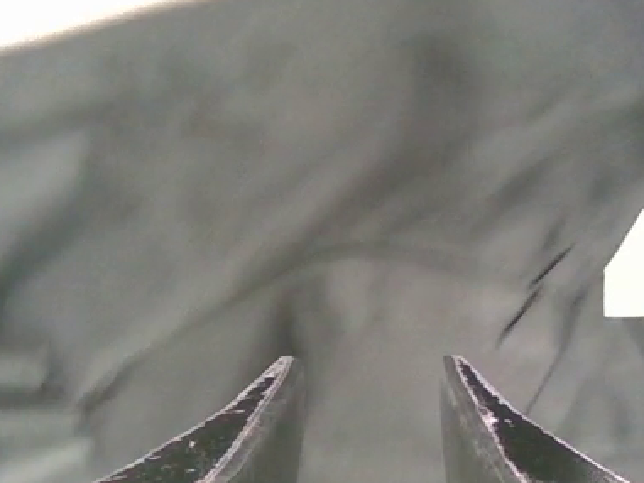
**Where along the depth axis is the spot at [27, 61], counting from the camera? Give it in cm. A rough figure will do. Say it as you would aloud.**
Twenty-one centimetres

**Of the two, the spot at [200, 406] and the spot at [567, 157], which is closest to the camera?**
The spot at [567, 157]

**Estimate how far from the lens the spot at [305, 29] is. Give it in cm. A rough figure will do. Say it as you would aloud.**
Nineteen centimetres

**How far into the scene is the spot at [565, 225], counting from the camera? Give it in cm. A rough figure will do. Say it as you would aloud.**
Nineteen centimetres

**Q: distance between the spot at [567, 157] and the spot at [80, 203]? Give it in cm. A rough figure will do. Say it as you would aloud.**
Fifteen centimetres

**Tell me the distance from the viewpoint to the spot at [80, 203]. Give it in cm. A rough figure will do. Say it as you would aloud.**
Twenty-three centimetres

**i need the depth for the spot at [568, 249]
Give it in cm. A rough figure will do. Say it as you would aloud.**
Nineteen centimetres

